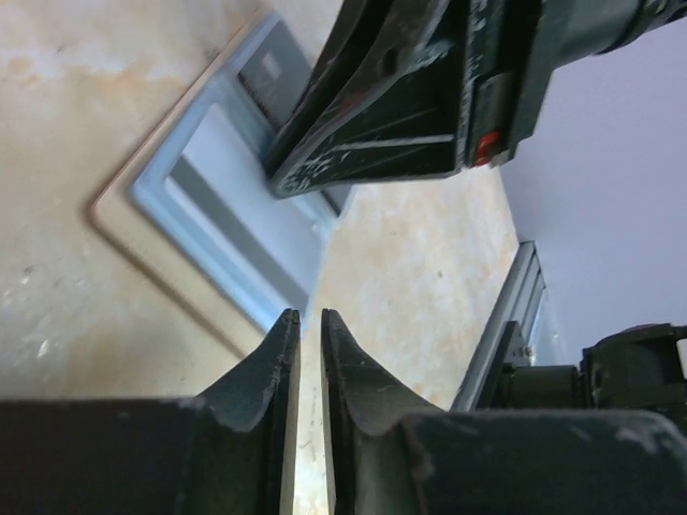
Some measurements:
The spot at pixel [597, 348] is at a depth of 392 millimetres.
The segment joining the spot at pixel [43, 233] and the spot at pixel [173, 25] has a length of 104 millimetres.
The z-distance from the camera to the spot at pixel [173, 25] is 181 millimetres.
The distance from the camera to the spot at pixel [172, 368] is 156 millimetres.
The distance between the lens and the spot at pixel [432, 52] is 146 millimetres.
